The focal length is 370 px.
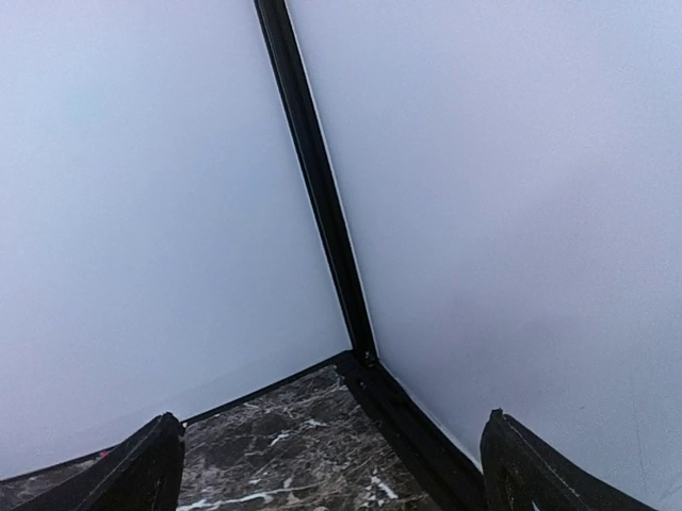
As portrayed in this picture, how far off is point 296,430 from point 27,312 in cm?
39.2

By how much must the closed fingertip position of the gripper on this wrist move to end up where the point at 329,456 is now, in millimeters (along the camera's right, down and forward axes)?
(-2, 179, 285)

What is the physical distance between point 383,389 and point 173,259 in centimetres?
32.5

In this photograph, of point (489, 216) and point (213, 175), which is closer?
point (489, 216)

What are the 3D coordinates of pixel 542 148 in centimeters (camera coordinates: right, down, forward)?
(10.4, -5.3, 15.3)

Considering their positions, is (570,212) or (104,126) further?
(104,126)

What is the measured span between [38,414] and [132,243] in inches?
13.09

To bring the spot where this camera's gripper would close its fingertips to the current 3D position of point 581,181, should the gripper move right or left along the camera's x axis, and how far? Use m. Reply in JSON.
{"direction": "right", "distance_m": 0.115}

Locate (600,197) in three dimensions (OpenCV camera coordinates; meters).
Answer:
(0.121, -0.026, 0.132)

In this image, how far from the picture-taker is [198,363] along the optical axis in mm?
483

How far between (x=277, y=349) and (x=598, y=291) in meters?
0.45

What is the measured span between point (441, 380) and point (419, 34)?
1.071 feet

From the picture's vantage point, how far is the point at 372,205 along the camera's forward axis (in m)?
0.37

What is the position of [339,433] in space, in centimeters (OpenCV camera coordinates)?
(1.0, 21.4, 40.6)

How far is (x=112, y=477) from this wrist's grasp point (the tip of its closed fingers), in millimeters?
59

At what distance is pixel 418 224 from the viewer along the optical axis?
0.977 feet

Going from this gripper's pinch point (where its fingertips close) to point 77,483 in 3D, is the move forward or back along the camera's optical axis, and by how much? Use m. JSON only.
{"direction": "back", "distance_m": 0.041}

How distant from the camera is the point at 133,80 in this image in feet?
1.12

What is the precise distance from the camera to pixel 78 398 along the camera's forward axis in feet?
1.38

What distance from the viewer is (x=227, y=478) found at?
1.226 feet

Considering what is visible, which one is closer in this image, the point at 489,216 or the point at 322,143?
the point at 489,216

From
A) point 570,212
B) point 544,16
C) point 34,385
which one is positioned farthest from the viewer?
point 34,385

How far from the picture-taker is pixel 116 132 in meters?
0.35

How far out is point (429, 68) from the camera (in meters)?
0.20

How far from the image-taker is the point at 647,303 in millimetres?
122

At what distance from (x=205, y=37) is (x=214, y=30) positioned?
15 millimetres

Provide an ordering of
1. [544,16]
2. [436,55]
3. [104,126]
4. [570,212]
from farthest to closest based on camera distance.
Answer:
[104,126] → [436,55] → [570,212] → [544,16]
